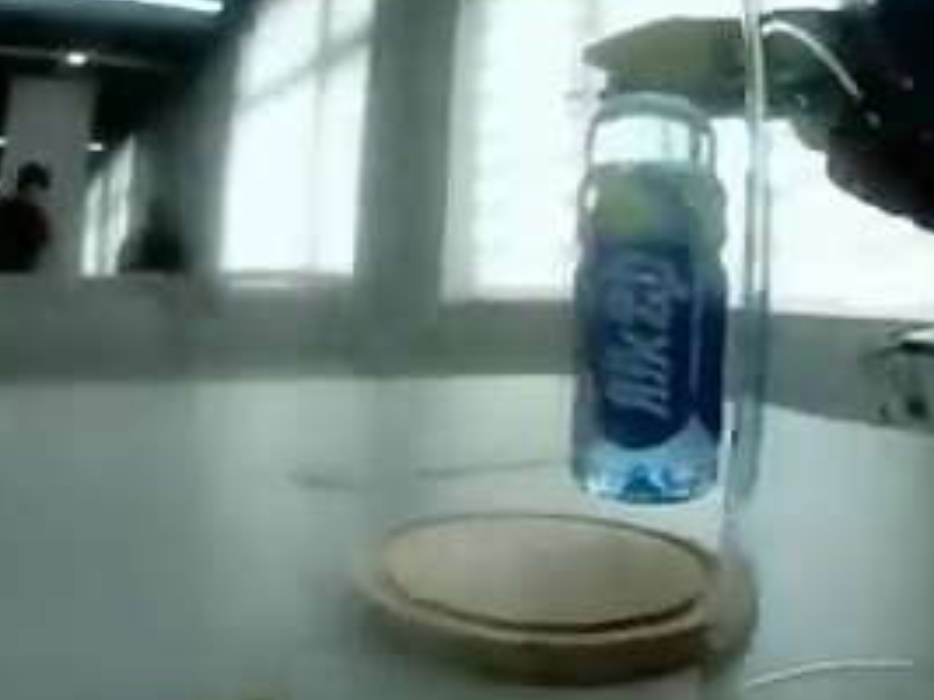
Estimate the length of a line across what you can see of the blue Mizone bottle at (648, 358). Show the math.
Actual span: about 18.1 cm
Opposite edges: (646, 502), (654, 100)
Apparent span = sqrt((654 - 646)^2 + (502 - 100)^2) = 402 px
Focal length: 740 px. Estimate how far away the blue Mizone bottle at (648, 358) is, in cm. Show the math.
Depth = focal length * actual span / apparent span = 740 * 18.1 / 402 = 33.3 cm
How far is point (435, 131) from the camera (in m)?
2.468
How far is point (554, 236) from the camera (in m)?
2.017
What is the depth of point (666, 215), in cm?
30.2
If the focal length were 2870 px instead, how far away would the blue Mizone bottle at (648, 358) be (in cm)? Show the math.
Depth = focal length * actual span / apparent span = 2870 * 18.1 / 402 = 129.2 cm
